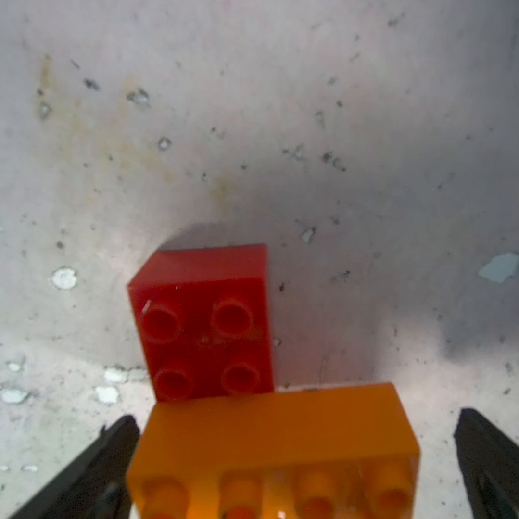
fingertip distance (the red plastic brick at pixel (197, 293)): 0.049 meters.
